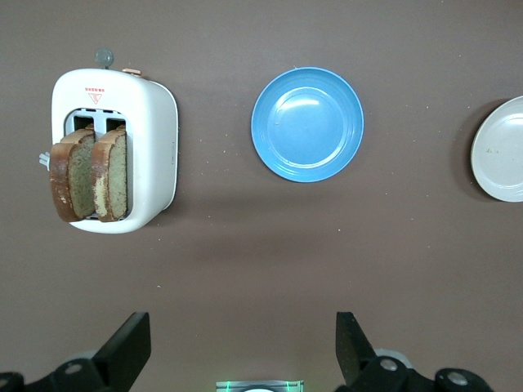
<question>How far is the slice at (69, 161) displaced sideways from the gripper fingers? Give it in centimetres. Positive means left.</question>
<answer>21.2</answer>
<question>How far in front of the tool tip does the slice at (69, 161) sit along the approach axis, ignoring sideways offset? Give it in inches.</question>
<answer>7.9</answer>
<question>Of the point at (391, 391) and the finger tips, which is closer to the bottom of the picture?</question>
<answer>the point at (391, 391)</answer>
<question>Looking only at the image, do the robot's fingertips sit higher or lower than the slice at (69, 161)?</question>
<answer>lower</answer>
